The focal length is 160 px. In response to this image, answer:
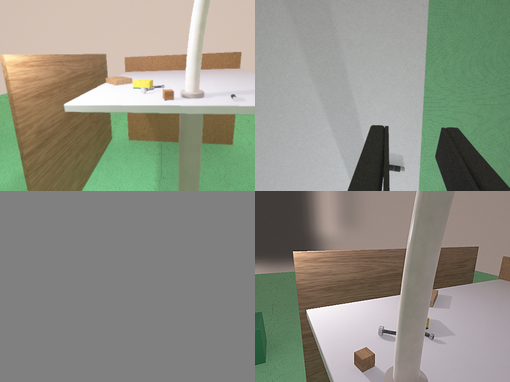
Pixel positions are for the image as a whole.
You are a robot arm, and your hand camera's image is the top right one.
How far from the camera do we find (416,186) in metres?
0.429

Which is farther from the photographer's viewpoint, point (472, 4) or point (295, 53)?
point (472, 4)

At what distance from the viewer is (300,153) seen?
388 mm

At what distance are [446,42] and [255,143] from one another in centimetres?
122.1

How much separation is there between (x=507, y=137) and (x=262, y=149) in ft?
5.411

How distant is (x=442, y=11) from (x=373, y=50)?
1015mm

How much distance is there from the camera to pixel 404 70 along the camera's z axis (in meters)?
0.384

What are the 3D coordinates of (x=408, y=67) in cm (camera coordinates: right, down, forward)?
(6.5, -6.9, 38.4)

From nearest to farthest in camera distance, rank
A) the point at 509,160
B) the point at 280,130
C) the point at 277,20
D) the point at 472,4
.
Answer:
1. the point at 277,20
2. the point at 280,130
3. the point at 472,4
4. the point at 509,160

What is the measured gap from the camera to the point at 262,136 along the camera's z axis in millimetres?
374

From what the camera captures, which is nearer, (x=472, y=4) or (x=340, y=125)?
(x=340, y=125)

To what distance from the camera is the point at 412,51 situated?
0.380 metres

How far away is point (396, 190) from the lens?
424 millimetres

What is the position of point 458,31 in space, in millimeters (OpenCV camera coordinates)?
(566, -472, 1158)

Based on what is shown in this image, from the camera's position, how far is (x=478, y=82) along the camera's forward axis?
48.14 inches

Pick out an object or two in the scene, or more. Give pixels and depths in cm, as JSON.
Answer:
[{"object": "battery", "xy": [396, 168], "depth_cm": 40.2}]

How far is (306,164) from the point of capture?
1.288ft

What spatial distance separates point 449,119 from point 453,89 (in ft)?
0.774
